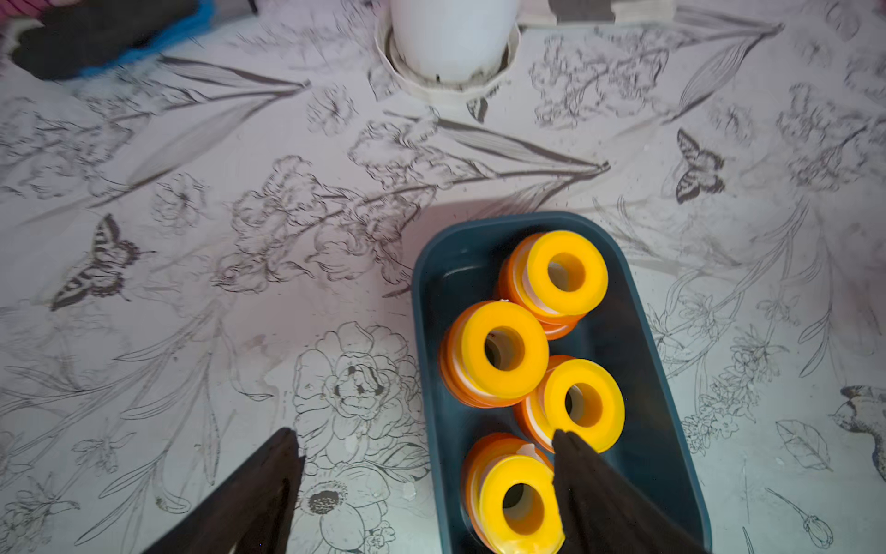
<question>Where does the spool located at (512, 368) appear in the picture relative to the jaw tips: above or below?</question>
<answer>above</answer>
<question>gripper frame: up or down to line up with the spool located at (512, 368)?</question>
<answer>down</answer>
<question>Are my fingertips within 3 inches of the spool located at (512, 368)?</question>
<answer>no</answer>
